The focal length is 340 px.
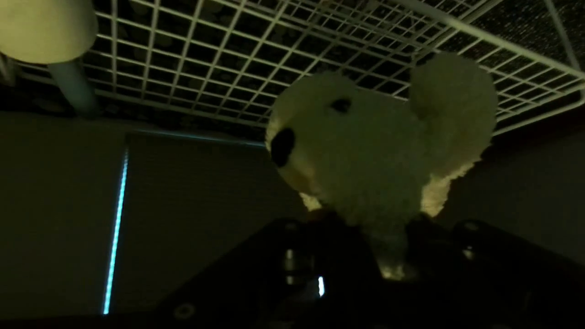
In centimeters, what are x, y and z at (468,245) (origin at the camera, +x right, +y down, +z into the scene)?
(5.9, 2.7, 11.5)

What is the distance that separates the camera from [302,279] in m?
0.122

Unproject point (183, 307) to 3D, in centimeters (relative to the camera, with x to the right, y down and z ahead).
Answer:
(-2.8, 3.5, 8.3)

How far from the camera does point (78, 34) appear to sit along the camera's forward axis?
0.686ft

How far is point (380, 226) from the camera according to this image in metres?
0.123

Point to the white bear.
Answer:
[370,151]

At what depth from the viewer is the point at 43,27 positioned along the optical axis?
0.619 ft

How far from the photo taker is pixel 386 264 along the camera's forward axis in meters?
0.119

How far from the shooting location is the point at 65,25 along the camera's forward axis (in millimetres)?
196

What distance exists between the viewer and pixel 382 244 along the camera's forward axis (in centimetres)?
12.0

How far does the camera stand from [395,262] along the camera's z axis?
0.389 ft

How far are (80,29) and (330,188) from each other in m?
0.191
